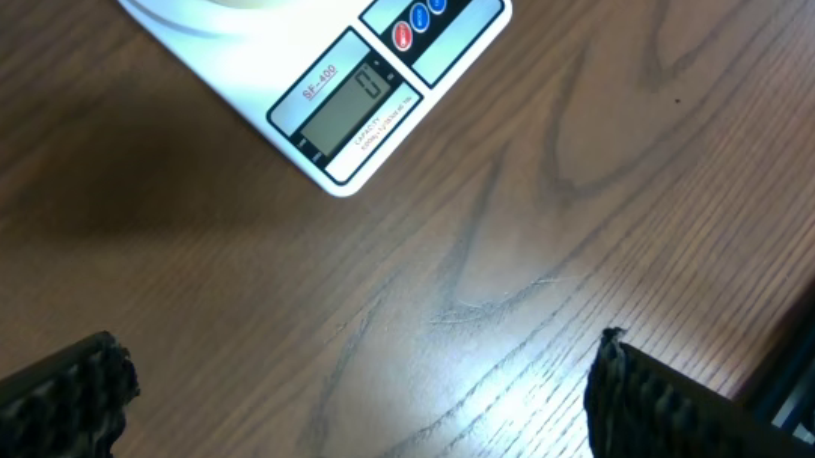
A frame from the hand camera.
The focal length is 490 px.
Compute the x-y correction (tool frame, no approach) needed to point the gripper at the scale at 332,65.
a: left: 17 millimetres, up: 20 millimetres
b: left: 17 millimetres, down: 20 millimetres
a
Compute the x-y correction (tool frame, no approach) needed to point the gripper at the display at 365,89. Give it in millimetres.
right: 1 millimetre, up: 8 millimetres
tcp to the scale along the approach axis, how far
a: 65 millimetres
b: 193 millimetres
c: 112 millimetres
b
